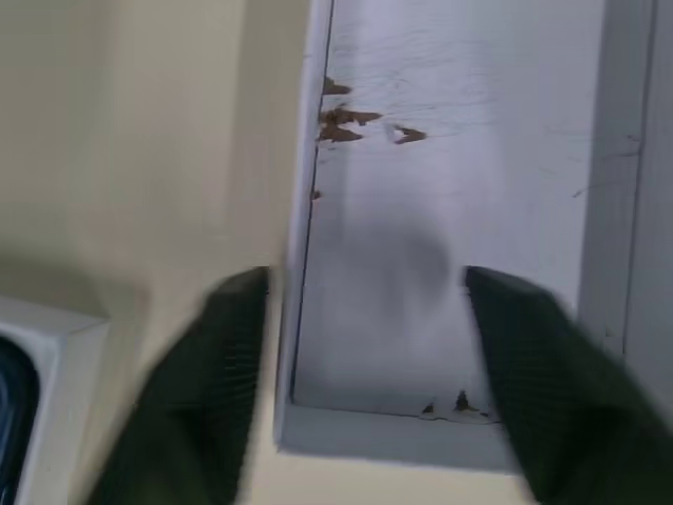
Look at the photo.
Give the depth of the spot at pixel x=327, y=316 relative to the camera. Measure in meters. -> 0.106 m.
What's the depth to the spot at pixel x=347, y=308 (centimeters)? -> 10.6 cm.
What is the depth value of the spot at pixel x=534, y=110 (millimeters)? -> 110 mm.
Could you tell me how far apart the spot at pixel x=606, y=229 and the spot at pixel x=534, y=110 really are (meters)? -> 0.037 m.
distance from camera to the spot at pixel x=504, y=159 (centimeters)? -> 11.2 cm.
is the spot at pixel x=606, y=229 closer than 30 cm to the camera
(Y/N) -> Y.
